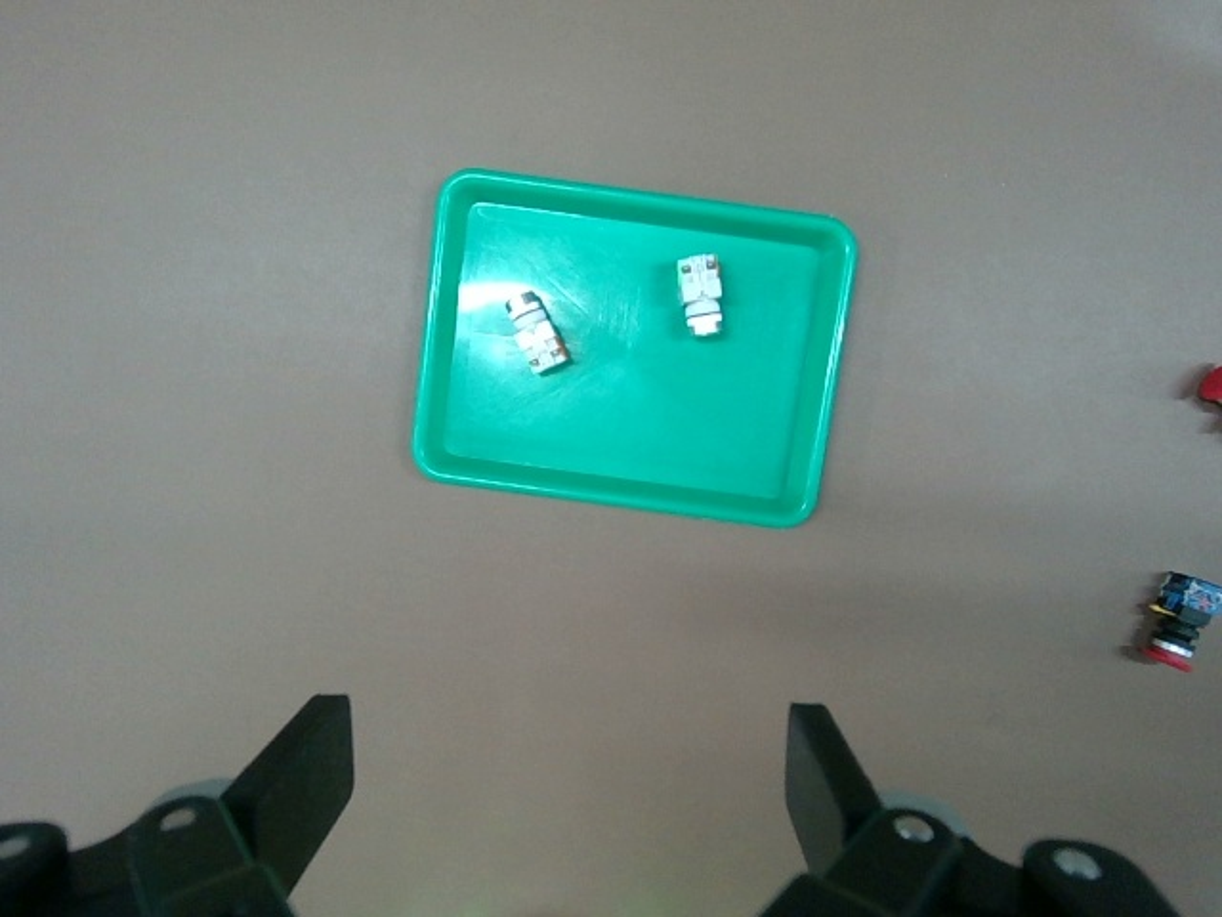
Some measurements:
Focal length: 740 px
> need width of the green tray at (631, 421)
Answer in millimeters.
336 millimeters wide.
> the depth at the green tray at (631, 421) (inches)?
I'd estimate 25 inches.
